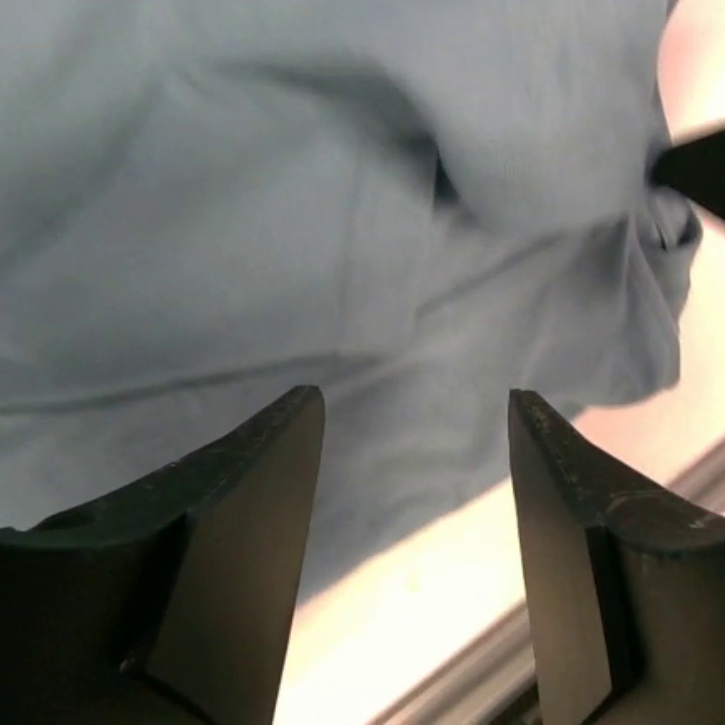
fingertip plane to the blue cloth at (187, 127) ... 6 cm
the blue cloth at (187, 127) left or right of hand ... left
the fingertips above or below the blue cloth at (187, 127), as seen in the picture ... below
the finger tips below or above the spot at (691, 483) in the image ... above
